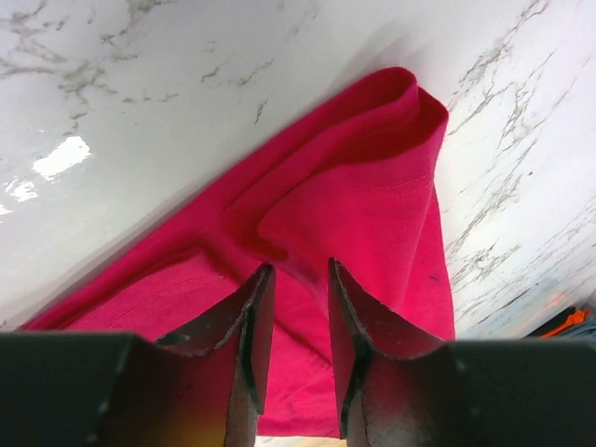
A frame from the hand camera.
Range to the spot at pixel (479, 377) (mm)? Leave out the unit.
31
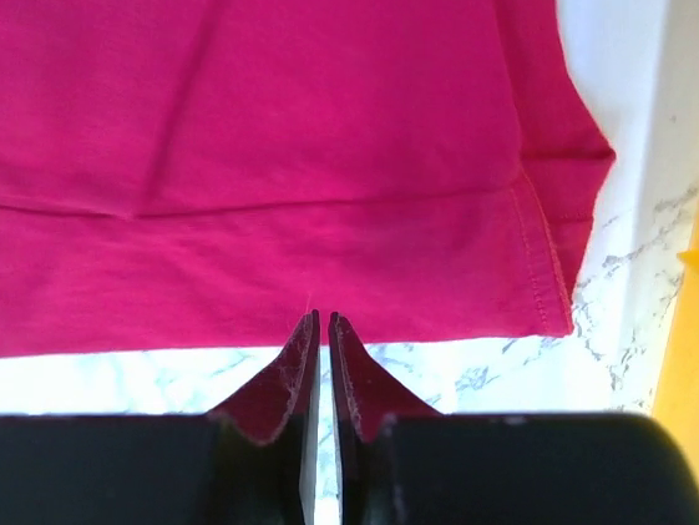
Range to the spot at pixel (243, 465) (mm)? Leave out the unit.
44
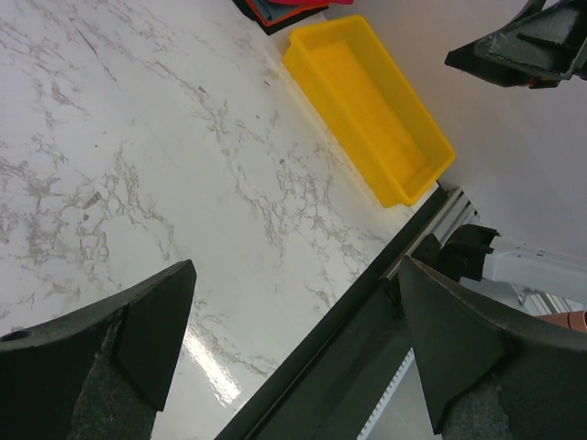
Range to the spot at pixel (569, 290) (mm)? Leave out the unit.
492
